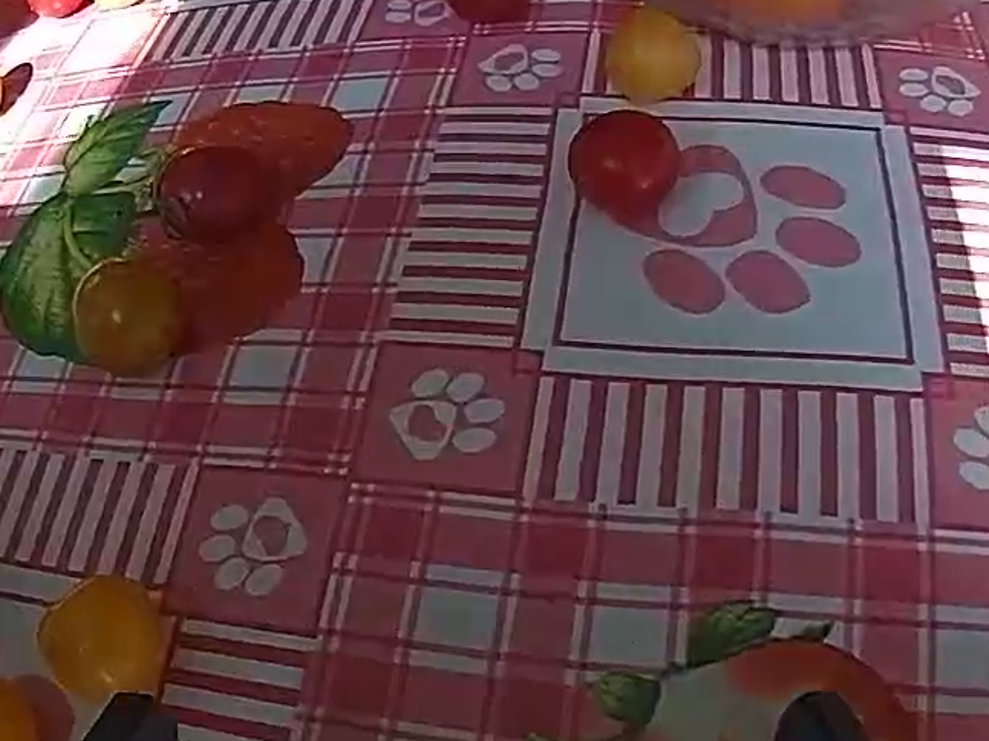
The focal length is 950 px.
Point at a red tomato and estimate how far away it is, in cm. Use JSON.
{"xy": [628, 159], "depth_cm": 16.3}
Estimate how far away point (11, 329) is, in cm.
19.3
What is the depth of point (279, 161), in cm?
20.1
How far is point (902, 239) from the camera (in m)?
0.16
